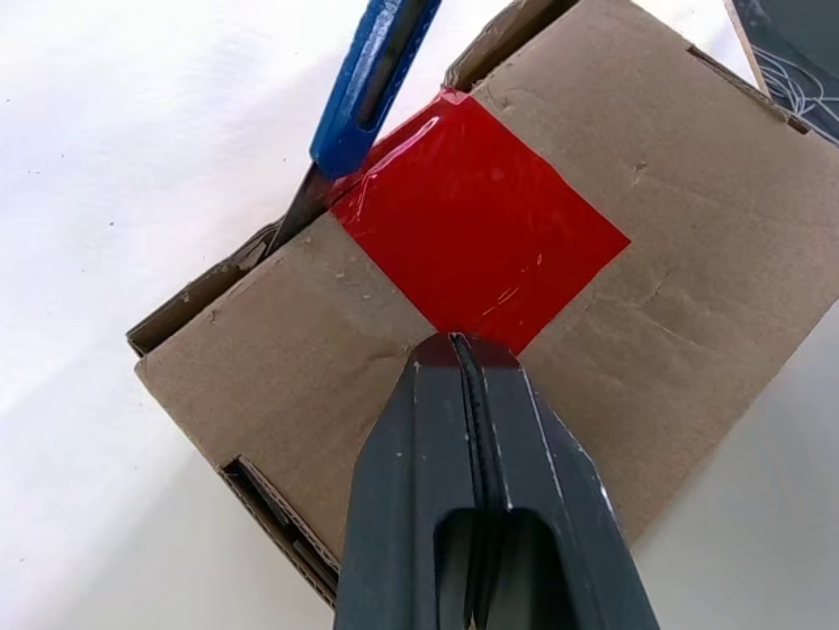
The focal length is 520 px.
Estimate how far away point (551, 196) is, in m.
0.113
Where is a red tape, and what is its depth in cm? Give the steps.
Location: (475, 227)
Endpoints: (388, 139), (559, 310)
Apparent size = √((559 - 388)² + (310 - 139)²) = 242 px
Physical size ≈ 5.4 cm
Depth = focal length × physical size / apparent size = 520 × 5.4 / 242 = 11.6 cm
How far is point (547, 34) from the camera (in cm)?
12.7
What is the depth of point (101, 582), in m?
0.133
